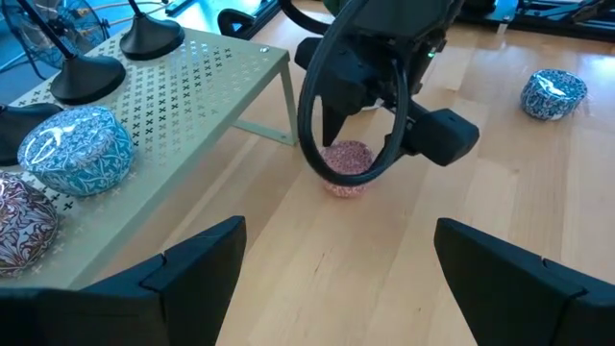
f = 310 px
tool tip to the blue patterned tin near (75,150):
186mm
